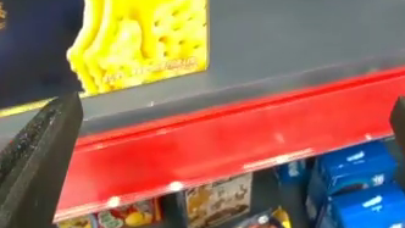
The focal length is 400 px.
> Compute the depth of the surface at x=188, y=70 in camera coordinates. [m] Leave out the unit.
0.219
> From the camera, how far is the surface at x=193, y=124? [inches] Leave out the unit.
7.9
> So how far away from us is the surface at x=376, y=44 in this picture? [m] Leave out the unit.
0.233
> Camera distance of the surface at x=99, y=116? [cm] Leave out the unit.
20.0
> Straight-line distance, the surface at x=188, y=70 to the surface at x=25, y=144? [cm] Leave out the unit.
12.8
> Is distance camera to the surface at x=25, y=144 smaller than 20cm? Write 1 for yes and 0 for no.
1
